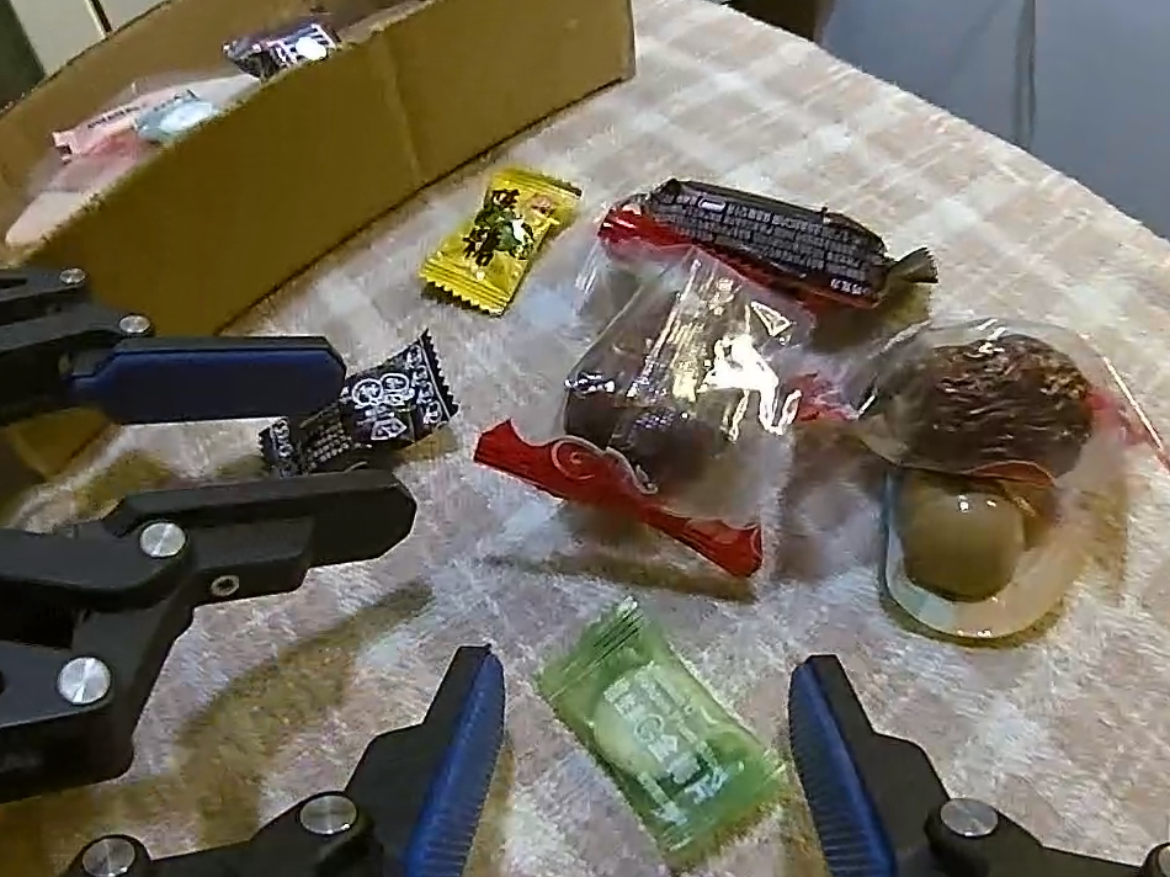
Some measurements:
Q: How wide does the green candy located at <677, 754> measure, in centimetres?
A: 2.4 cm
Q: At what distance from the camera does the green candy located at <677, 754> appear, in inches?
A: 5.1 in
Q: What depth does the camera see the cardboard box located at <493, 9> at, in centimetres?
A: 19.3 cm
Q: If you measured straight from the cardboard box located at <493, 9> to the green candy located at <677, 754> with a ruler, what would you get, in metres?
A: 0.206 m
